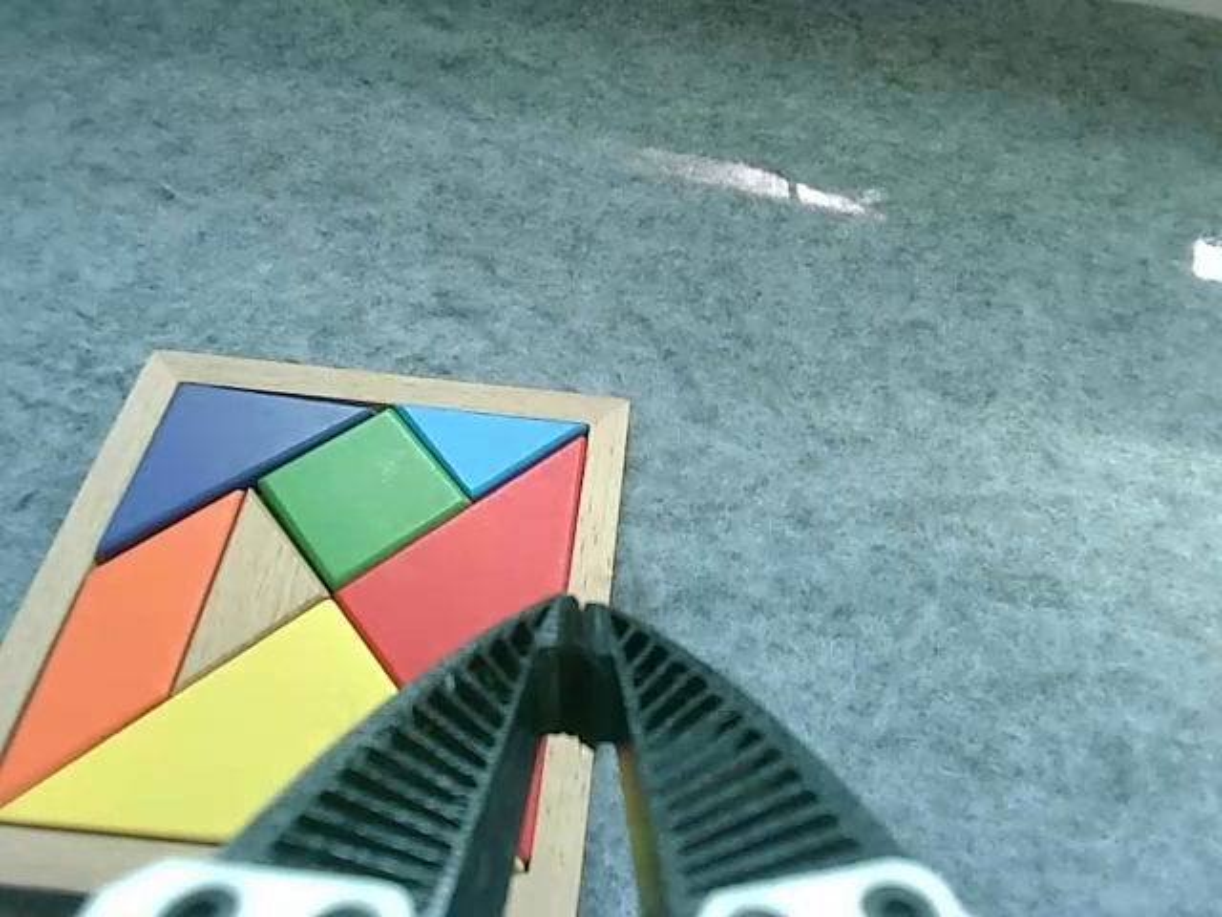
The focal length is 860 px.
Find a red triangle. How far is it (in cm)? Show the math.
Position in the image: (499, 558)
Opposite edges: (369, 641), (576, 511)
Apparent size = sqrt((576 - 369)**2 + (641 - 511)**2) = 244 px
Physical size ~ 5.2 cm
Distance from the camera = focal length * physical size / apparent size = 860 * 5.2 / 244 = 18.3 cm
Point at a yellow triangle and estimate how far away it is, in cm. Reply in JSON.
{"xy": [201, 763], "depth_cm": 16.0}
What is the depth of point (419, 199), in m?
0.266
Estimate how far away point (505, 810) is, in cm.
9.5
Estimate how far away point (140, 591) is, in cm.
17.9
